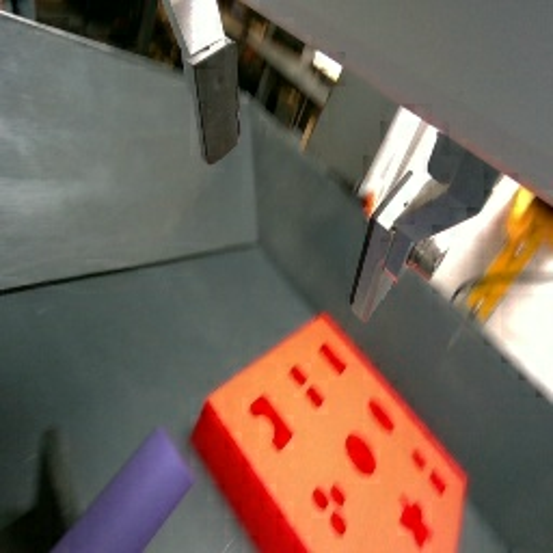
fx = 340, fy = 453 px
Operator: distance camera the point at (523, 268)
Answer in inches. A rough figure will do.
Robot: About 18 inches
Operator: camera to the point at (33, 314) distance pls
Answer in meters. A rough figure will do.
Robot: About 0.33 meters
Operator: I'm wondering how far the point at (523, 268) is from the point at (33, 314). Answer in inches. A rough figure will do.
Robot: About 24 inches
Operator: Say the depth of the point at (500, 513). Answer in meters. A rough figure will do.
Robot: About 0.44 meters
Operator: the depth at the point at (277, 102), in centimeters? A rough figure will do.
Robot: About 285 centimeters
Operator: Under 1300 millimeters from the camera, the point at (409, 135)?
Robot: Yes
